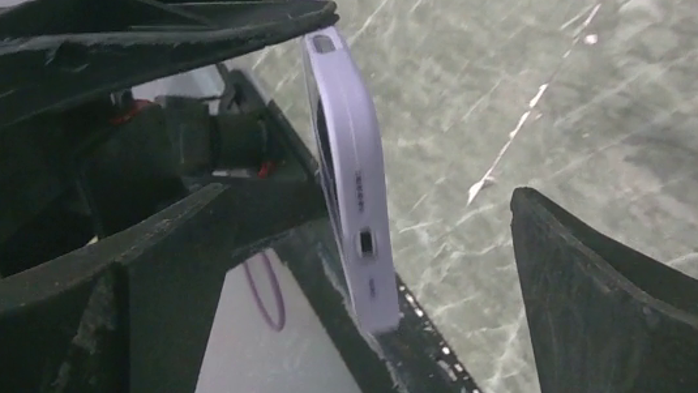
1. remaining TCP advance to the phone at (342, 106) in centimetres? Leave out the unit.
0.7
2. Work out how far left or right the phone is from the claw. Answer in centimetres.
left 0.6
